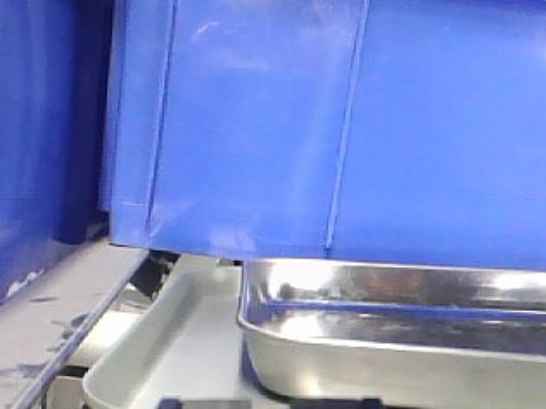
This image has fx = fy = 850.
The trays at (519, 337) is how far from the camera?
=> ~0.443m.
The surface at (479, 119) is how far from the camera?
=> ~0.475m.
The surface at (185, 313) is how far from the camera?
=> ~0.420m.
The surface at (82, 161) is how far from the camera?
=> ~0.489m.
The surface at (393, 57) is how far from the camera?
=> ~0.464m.
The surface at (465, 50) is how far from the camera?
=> ~0.466m.
